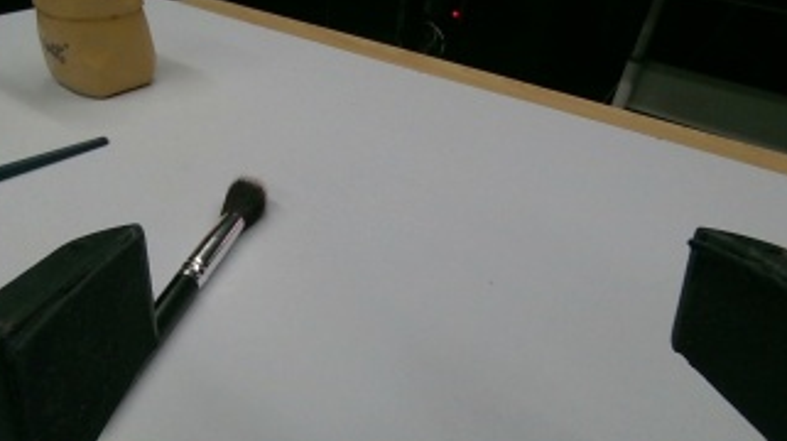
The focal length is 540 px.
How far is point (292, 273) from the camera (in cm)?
24.8
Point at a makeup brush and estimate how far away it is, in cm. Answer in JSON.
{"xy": [248, 197], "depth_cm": 26.9}
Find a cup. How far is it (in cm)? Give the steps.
Position in the image: (91, 23)
Edges: (40, 41), (145, 17)
Apparent span = √((145 − 40)² + (41 − 17)²) = 108 px
True span ≈ 7.5 cm
Depth = focal length × true span / apparent span = 540 × 7.5 / 108 = 37.5 cm
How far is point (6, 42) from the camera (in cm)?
47.1
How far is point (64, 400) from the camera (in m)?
0.063
